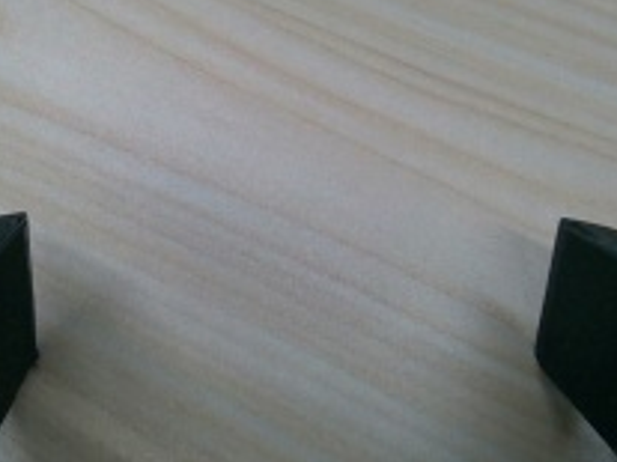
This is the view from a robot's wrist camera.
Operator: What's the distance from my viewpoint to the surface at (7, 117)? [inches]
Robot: Close to 4.6in.
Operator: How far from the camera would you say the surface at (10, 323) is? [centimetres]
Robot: Close to 7.7cm.
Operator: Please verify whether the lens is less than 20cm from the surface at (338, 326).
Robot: yes
